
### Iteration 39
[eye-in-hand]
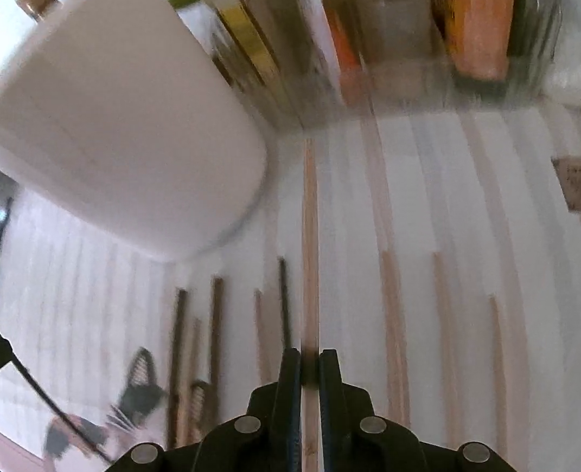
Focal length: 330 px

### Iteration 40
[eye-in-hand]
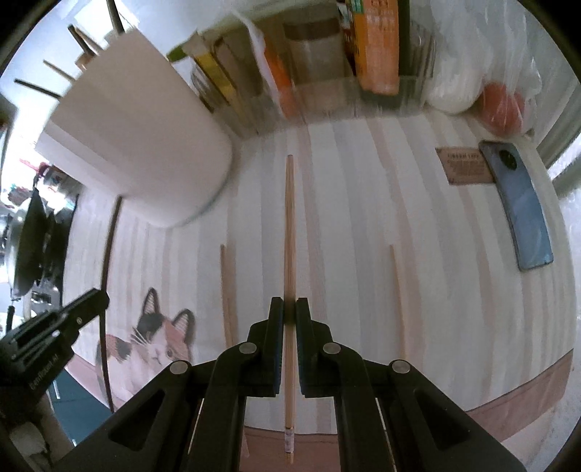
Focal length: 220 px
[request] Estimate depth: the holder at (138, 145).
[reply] About 13.0 cm.
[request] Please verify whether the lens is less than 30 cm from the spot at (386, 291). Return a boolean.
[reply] True
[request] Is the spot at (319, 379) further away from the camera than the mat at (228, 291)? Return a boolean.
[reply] False
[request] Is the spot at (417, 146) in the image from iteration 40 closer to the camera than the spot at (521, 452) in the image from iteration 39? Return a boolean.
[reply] False
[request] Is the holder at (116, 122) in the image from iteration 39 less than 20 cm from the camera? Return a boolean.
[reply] True
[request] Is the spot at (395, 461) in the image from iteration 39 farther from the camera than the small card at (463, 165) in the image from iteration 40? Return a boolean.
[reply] False
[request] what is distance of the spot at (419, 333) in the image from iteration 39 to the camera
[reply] About 19.6 cm.
